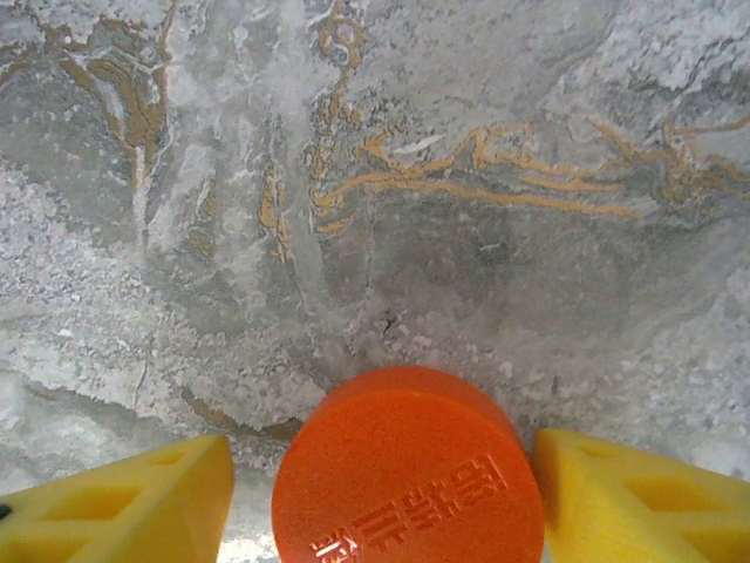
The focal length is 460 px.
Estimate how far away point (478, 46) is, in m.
0.09
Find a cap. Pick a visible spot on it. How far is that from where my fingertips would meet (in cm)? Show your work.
Where the fingertips would meet: pixel (381, 455), depth ≈ 9.3 cm
Cap: pixel (407, 468), depth ≈ 8.3 cm
Ahead = object depth − fingertip depth = 8.3 − 9.3 = -1.0 cm
Right of the fingertips ≈ 0.5 cm
Down from the fingertips ≈ -0.1 cm
Distance = √(ahead² + right² + down²) = √((-1.0)² + 0.5² + (-0.1)²) = 1.1 cm
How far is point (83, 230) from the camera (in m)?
0.11
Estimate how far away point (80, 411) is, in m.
0.11
